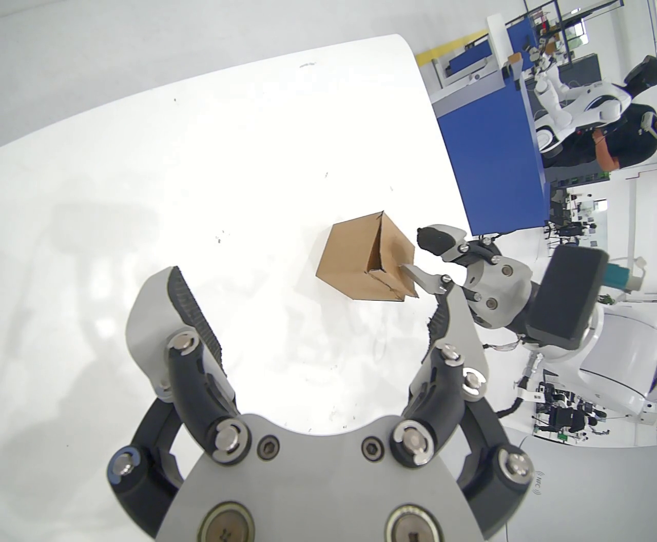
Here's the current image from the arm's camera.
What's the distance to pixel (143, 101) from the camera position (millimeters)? 195
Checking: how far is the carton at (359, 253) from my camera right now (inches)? 11
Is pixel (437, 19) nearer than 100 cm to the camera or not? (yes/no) No
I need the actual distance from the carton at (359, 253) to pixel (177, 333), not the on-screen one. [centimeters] 23
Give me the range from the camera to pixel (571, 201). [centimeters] 493
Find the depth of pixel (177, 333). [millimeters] 78
